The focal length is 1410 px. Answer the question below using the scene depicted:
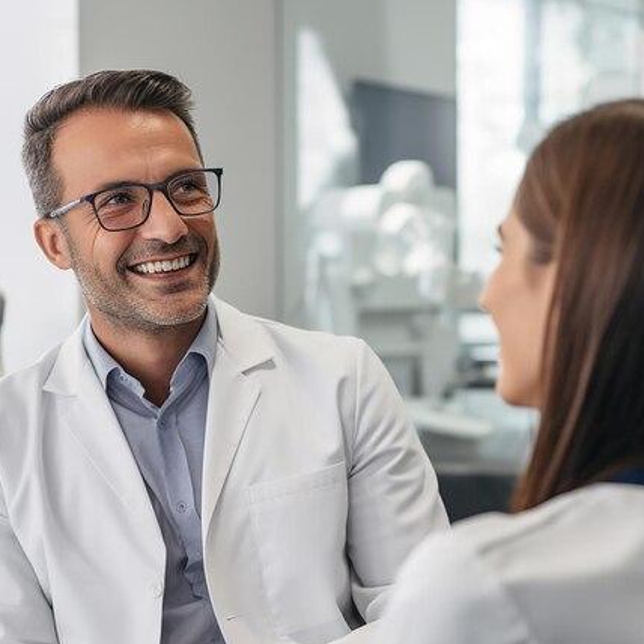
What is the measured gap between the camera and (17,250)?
368 cm

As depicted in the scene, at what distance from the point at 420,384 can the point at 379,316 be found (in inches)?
8.8

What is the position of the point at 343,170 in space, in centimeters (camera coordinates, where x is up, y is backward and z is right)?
(42, -391, 6)

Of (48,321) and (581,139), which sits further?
(48,321)

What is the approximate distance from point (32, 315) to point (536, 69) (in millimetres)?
1427

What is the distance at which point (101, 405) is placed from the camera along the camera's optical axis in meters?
1.59

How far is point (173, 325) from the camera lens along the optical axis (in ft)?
5.35

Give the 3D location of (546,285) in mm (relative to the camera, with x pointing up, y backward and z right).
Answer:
(23, -871, 139)

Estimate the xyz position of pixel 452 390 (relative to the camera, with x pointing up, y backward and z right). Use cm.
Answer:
(-18, -365, 34)

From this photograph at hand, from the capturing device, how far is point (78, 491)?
5.12 ft

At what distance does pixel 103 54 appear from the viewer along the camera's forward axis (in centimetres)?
361

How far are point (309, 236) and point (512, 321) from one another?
3.08 m

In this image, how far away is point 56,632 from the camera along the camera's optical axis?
1.55 meters

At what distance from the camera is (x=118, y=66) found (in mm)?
3570

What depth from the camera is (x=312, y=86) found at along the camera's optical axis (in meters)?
3.96

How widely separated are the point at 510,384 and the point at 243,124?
3098 mm

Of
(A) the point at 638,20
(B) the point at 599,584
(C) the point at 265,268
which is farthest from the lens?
(C) the point at 265,268

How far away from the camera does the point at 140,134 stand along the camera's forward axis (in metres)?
1.64

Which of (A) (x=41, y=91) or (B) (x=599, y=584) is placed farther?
(A) (x=41, y=91)

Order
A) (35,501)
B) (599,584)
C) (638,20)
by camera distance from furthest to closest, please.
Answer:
(638,20) > (35,501) > (599,584)

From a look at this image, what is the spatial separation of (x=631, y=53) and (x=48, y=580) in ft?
7.39

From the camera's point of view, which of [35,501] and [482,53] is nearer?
[35,501]

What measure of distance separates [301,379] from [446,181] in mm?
2080
